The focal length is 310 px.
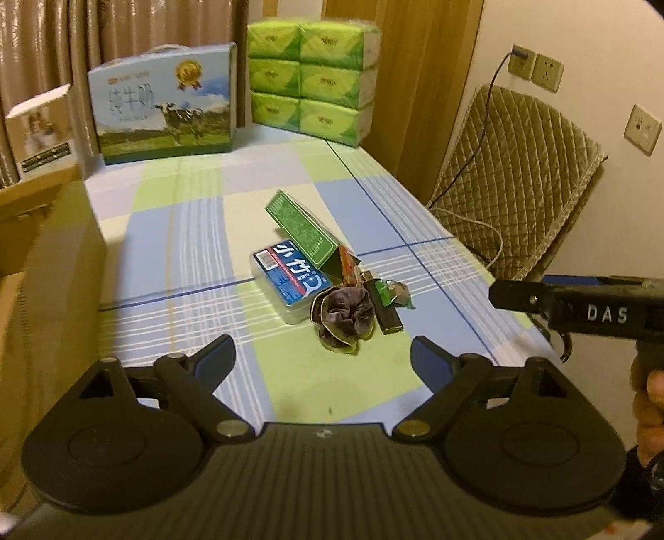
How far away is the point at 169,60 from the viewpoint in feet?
1.281

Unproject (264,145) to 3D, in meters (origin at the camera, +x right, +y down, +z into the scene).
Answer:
(-0.117, -0.235, 0.576)

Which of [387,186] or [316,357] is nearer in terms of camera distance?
[316,357]

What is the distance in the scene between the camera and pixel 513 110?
2.044ft

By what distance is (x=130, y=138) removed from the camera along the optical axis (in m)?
0.465

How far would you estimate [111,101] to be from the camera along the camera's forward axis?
405 mm

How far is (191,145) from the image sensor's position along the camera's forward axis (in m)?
0.512

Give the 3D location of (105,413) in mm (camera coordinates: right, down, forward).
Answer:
(-52, 36, 54)

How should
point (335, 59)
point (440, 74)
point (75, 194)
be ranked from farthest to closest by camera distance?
point (440, 74) → point (335, 59) → point (75, 194)

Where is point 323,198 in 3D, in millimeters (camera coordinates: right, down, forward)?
(-1, -98, 459)

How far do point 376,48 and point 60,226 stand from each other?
0.585 m

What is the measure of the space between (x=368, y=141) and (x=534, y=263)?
54.8cm

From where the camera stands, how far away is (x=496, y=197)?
0.736 m

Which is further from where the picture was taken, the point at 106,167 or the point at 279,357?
the point at 106,167

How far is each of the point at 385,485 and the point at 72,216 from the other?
329 mm

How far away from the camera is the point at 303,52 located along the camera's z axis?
1.625 feet

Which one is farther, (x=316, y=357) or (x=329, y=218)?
(x=329, y=218)

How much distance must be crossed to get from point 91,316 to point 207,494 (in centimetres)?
29.8

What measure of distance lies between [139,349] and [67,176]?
0.679 feet

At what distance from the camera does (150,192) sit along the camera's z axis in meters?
0.433

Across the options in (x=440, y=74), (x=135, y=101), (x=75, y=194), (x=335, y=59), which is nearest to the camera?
(x=75, y=194)

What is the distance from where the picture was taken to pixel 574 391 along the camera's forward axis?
6.1 centimetres

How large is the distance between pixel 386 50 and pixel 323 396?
0.758 metres
